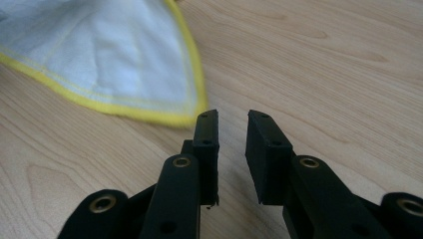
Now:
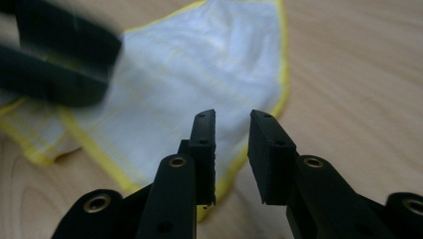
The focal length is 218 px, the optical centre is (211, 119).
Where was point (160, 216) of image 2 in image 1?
on the gripper
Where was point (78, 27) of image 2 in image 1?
moved
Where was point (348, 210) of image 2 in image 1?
on the gripper
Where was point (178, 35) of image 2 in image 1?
out of view
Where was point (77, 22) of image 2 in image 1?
moved
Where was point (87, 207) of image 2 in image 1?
on the gripper
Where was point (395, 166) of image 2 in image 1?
[211, 14]
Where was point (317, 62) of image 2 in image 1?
out of view
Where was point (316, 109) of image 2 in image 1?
out of view
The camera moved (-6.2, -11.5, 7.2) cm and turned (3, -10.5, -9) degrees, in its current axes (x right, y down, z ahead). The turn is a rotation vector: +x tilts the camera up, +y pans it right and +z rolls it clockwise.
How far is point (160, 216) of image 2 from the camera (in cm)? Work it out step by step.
Same point in image 1: it moves with the camera, so can't triangulate
Depth by eye ≈ 5.0 cm
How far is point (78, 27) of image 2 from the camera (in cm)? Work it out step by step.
Same point in image 1: it moved, so can't triangulate
Depth by eye ≈ 9.7 cm
